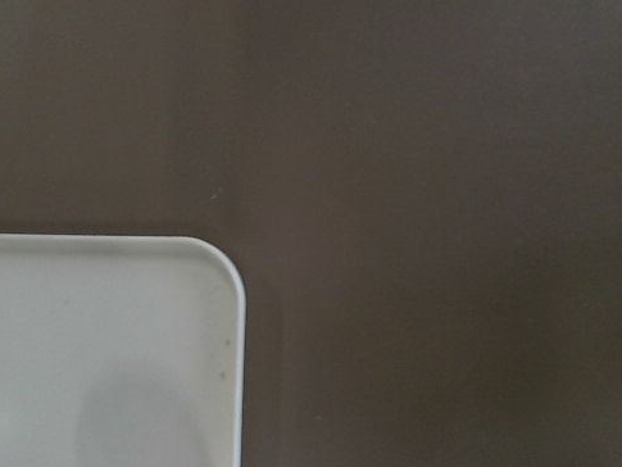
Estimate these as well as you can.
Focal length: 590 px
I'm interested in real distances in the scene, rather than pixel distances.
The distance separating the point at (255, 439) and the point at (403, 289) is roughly 4in.
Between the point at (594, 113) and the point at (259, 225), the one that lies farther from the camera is the point at (259, 225).
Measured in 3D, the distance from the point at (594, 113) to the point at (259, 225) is 7in.
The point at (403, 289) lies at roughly 11in from the camera.
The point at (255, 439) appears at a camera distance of 12in.
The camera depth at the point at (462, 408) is 11in.
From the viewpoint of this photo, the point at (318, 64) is 12in away.
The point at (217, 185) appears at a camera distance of 12in.
